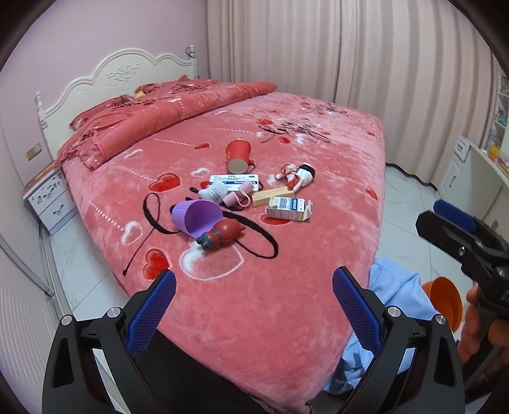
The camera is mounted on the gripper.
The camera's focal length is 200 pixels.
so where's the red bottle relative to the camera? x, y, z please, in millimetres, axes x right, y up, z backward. -50, -30, -315
